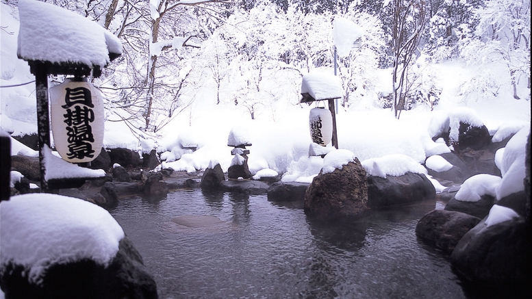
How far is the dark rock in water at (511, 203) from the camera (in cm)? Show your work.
Edge pixels: (494, 203), (526, 203)
True size ≈ 34.6 cm
Apparent size = 526 − 494 = 32 px
Focal length ≈ 290 px
Distance from the camera = focal length × true size / apparent size = 290 × 34.6 / 32 = 313.6 cm
